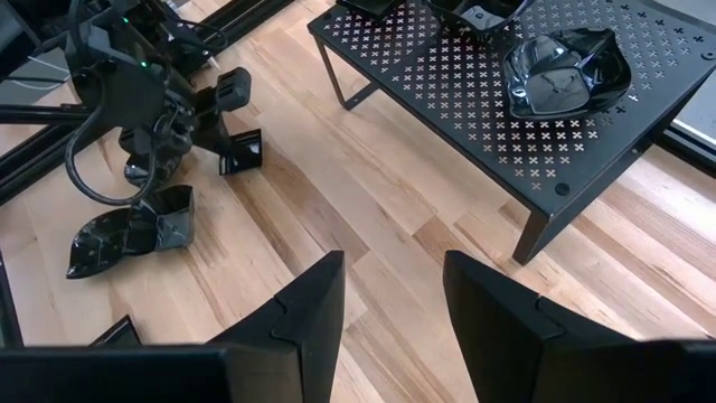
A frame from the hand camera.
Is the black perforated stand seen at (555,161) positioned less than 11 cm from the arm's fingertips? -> No
